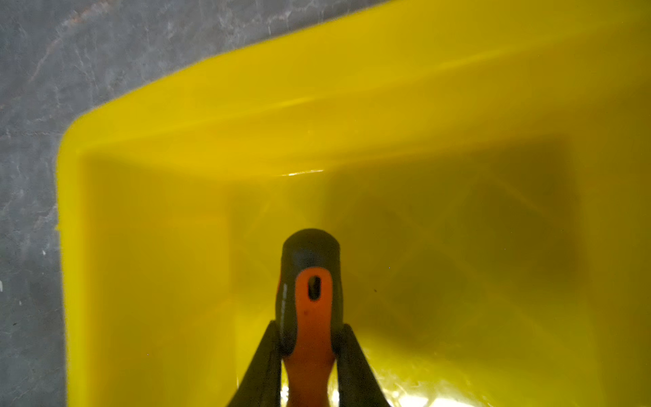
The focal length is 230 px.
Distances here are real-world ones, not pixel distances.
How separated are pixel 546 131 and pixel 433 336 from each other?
95mm

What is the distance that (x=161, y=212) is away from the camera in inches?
3.84

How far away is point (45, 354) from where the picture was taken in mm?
193

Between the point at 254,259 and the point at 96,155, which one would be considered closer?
the point at 96,155

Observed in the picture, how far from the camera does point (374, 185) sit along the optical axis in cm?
11.3

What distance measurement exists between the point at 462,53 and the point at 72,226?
123 mm

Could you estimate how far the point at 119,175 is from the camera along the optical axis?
0.08m

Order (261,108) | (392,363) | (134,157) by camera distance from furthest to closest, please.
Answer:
(392,363) > (134,157) > (261,108)

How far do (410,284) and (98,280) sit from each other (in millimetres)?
123

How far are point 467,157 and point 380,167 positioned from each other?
3.8 cm

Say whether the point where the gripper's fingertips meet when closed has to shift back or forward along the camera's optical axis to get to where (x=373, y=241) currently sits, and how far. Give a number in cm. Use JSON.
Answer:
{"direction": "forward", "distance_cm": 1.9}

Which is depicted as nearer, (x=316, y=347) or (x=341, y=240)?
(x=316, y=347)

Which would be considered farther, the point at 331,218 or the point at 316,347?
the point at 331,218

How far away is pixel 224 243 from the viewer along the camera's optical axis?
5.09 inches

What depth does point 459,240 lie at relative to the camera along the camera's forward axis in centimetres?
10.3

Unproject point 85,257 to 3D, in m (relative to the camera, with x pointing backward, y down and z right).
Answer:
(-0.075, 0.017, -0.076)

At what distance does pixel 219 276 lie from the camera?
0.12 m

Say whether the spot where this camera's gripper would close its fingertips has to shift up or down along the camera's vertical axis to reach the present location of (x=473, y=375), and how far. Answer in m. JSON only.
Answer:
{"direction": "down", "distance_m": 0.022}

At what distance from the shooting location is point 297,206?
4.86 inches

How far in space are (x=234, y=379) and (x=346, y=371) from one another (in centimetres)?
9.6

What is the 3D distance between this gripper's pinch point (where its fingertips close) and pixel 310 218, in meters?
0.05

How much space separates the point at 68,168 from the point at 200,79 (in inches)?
2.15

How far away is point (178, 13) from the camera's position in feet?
0.51

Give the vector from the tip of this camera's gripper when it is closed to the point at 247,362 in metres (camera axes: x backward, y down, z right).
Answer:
(-0.035, 0.035, -0.037)

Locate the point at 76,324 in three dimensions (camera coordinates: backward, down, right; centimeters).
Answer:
(-7.4, 3.7, -7.7)

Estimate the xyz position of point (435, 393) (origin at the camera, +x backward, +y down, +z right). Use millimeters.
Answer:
(-105, 83, 56)

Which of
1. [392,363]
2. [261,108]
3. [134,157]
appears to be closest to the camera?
[261,108]
